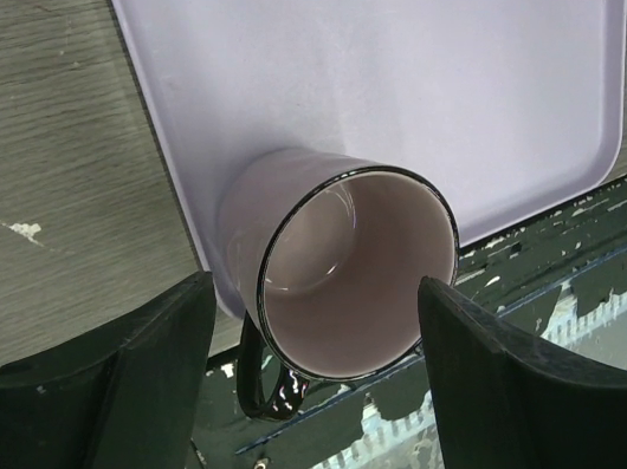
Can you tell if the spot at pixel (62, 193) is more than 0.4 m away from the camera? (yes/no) no
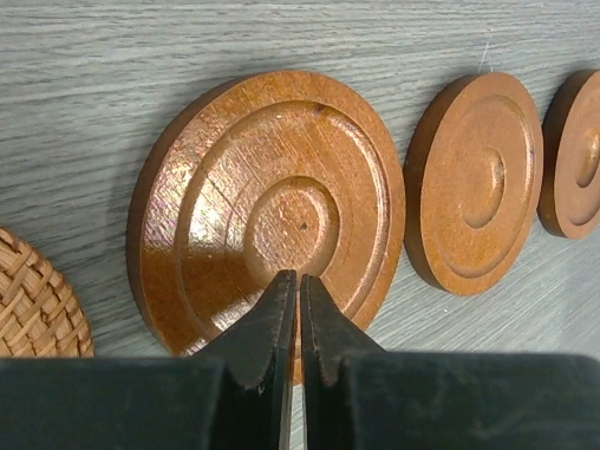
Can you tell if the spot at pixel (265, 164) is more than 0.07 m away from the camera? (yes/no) yes
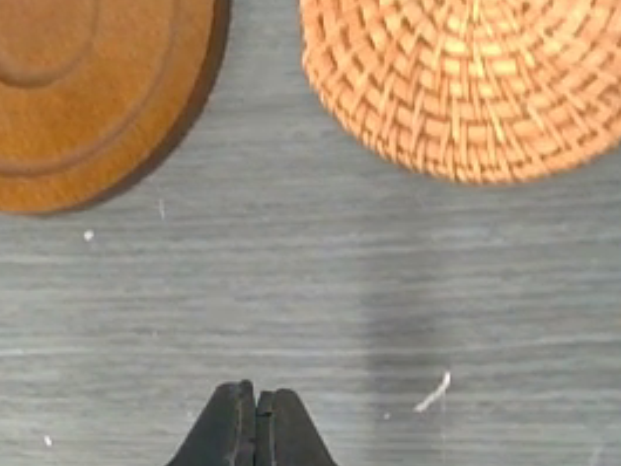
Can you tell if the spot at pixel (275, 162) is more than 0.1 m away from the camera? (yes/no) yes
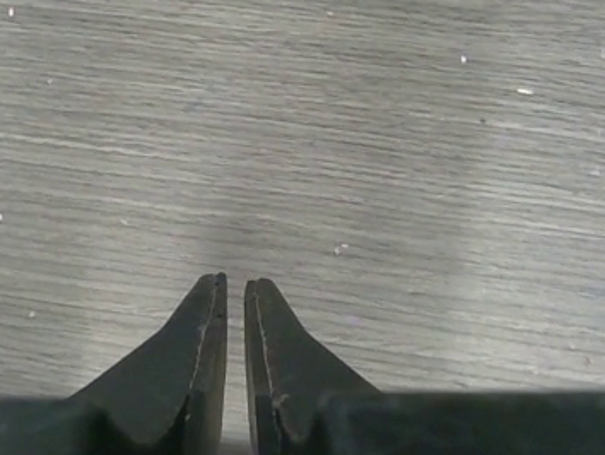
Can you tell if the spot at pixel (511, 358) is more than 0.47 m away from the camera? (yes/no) no
